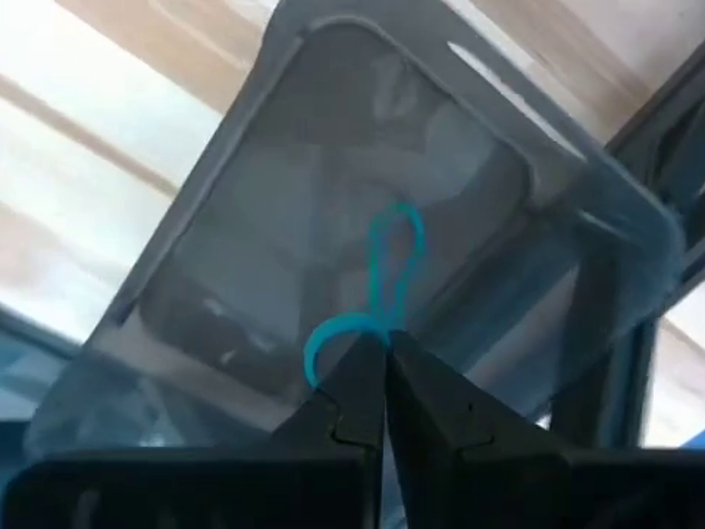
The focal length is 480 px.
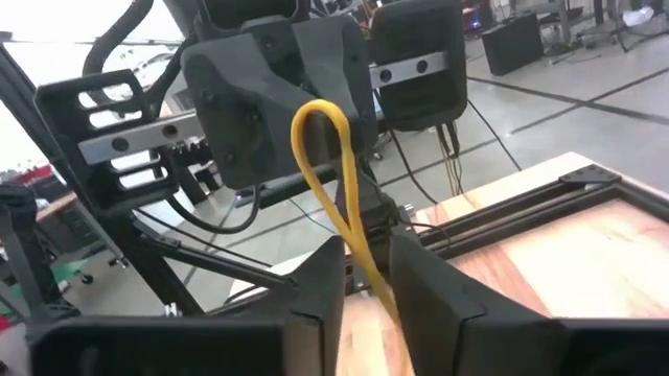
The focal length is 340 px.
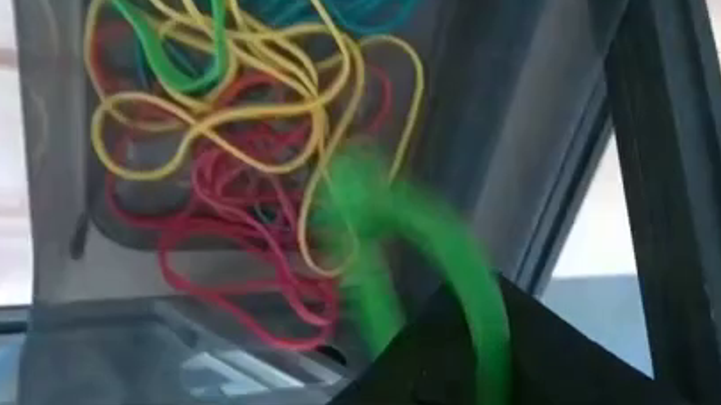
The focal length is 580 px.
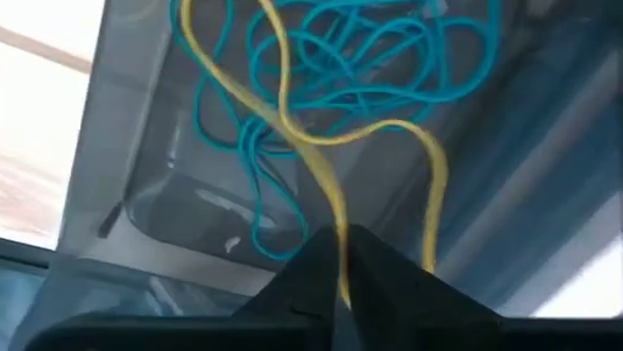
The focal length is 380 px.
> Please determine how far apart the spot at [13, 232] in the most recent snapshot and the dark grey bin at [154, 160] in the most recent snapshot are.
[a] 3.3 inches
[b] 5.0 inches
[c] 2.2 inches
[a] 3.3 inches
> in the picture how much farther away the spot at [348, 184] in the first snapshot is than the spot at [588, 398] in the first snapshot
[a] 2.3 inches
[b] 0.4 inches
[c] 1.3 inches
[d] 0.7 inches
[a] 2.3 inches
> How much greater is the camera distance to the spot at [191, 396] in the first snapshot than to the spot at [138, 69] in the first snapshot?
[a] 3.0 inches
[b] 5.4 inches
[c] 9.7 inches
[a] 3.0 inches
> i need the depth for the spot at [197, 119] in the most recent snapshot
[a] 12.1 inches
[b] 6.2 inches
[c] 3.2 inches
[b] 6.2 inches
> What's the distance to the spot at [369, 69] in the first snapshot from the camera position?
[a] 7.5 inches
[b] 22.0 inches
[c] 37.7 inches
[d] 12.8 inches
[a] 7.5 inches
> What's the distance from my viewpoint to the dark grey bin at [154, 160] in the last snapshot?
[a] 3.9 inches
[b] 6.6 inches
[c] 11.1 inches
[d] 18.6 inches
[b] 6.6 inches
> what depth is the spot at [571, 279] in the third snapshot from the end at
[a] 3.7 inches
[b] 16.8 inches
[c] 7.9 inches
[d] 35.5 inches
[b] 16.8 inches
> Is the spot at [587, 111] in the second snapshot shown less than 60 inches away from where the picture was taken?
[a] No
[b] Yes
[a] No
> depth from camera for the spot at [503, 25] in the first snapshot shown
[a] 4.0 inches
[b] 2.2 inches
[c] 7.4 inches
[c] 7.4 inches
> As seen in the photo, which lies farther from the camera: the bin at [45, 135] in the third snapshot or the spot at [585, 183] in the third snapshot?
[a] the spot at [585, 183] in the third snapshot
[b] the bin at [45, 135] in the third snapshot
[a] the spot at [585, 183] in the third snapshot
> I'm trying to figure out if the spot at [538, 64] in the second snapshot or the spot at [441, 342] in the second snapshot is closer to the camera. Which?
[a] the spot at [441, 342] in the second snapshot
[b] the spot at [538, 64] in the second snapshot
[a] the spot at [441, 342] in the second snapshot
